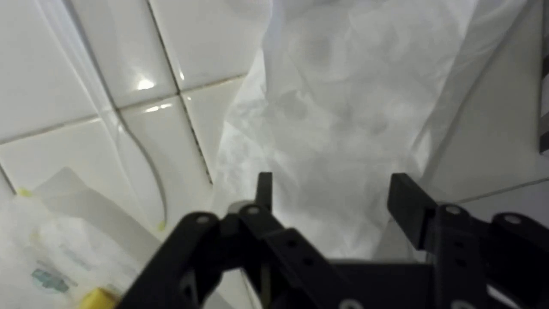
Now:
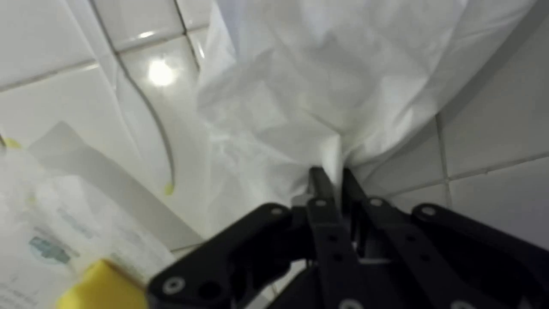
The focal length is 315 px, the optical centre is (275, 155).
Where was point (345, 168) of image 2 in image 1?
moved
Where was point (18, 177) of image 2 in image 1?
[24, 217]
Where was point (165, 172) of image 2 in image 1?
[159, 211]
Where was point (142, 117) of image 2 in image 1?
[139, 164]
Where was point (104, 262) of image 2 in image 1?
[101, 291]
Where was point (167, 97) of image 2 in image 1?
[162, 147]
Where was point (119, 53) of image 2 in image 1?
[119, 109]
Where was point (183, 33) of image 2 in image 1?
[177, 93]
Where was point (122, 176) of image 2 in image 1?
[119, 214]
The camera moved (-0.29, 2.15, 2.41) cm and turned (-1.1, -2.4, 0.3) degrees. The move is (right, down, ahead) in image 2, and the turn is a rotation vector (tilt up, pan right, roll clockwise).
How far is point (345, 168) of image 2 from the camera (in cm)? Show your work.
Match in image 1: it moved, so can't triangulate
Estimated depth: about 16.2 cm
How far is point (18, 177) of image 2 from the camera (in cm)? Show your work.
Match in image 1: (24, 217)
Lens distortion: small
Without the rotation = (24, 217) rotated by (1.1, 2.4, -0.3) degrees = (46, 210)
Disparity in y = 210 - 177 = 33 px
Pixels from centre = 210 - 155 = 55 px
Depth = (focal length * move down - pixels from centre * move ahead) / disparity = (315 * 2.15 - 55 * 2.41) / 33 = (677.25 - 132.55) / 33 = 544.7 / 33 = 16.5 cm
